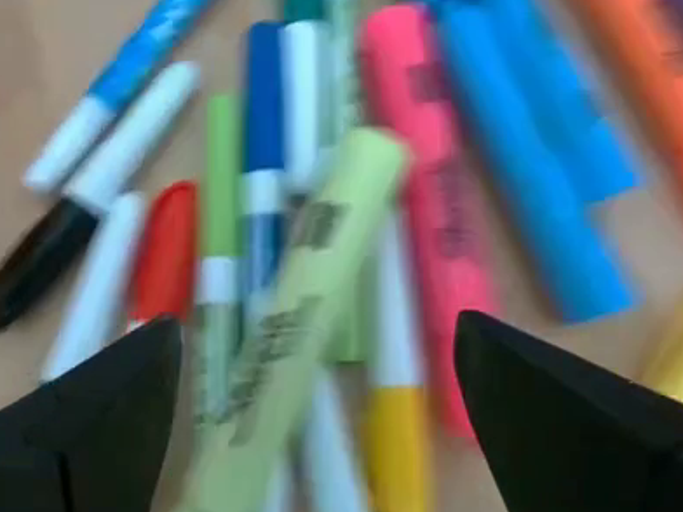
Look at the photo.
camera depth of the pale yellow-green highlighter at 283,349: 12.6 centimeters
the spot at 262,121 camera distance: 14.9 centimeters
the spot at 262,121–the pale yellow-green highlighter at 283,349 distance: 6.2 centimeters
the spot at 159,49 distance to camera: 15.3 centimeters
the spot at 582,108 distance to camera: 16.2 centimeters
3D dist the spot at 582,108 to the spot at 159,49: 11.9 centimeters
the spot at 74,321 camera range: 13.1 centimeters
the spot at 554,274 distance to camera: 15.9 centimeters
